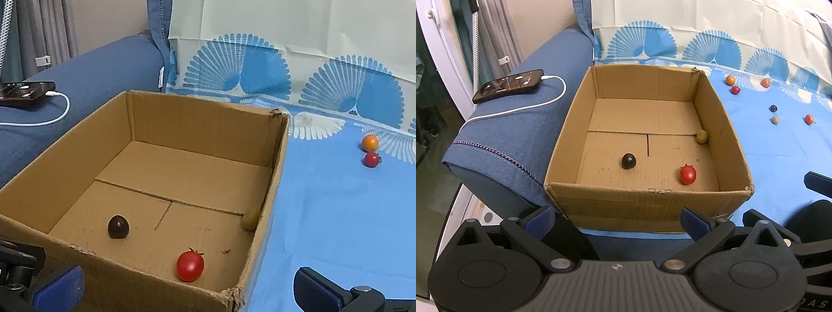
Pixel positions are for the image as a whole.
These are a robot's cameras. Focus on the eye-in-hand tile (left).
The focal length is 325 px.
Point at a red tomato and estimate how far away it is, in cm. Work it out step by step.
Location: (190, 266)
Endpoints: (176, 260), (202, 272)
Span in the image = sqrt((202 - 176)**2 + (272 - 260)**2) = 29 px
Actual span ~ 3.2 cm
Depth = focal length * actual span / span in the image = 325 * 3.2 / 29 = 35.9 cm
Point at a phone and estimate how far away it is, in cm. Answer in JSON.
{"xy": [13, 94], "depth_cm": 44.7}
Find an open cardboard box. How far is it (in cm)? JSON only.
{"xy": [123, 283], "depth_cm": 25.6}
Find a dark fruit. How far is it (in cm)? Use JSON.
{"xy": [119, 227], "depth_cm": 39.6}
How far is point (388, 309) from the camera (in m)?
0.078
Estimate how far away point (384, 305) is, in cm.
8.0
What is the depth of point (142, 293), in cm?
25.4
